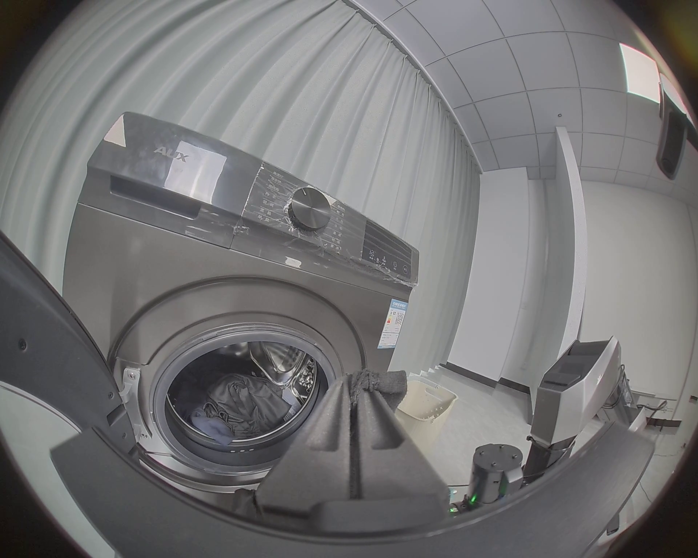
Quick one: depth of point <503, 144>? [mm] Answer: The camera is separated from point <503, 144> by 1737 mm.
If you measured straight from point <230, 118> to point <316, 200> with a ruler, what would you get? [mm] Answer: The estimated distance from point <316, 200> to point <230, 118> is 732 mm.
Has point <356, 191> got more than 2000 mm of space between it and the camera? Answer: no
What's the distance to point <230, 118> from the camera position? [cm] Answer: Point <230, 118> appears at a camera distance of 53.0 cm.
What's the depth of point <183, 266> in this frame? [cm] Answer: The depth of point <183, 266> is 17.1 cm.
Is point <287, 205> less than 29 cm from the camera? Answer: yes
